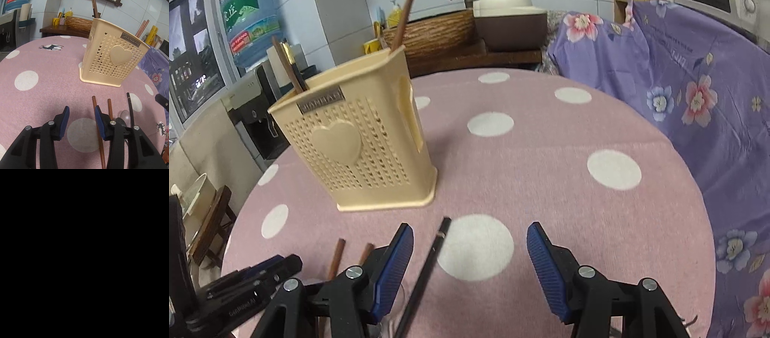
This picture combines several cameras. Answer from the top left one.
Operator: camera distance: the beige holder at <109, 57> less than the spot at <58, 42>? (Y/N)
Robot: Y
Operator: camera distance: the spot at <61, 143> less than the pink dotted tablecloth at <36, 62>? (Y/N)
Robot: Y
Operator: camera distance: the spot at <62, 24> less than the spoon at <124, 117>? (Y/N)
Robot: N
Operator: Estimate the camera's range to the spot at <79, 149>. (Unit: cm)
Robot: 10.2 cm or so.
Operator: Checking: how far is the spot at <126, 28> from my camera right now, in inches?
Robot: 33.8 in, roughly.
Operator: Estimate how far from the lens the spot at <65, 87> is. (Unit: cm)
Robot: It's 18.3 cm away.
